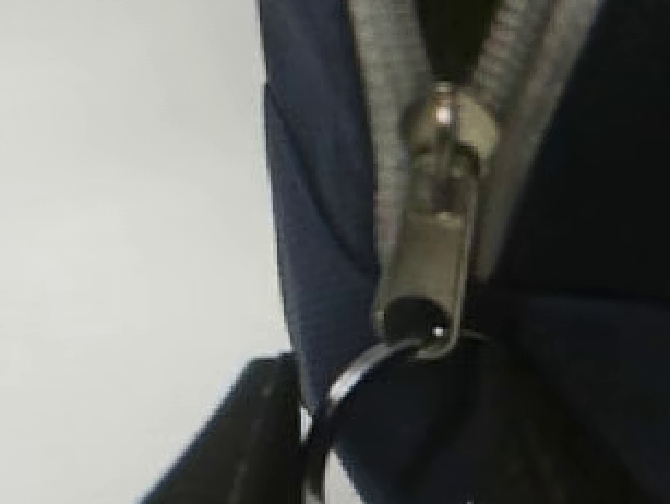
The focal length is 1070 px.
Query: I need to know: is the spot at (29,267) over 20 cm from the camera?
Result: yes
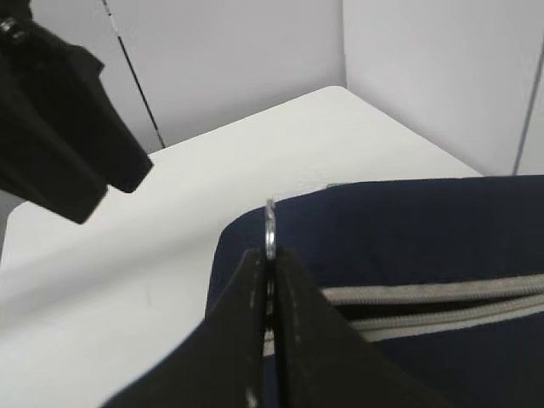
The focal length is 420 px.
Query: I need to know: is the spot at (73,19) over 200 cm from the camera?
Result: no
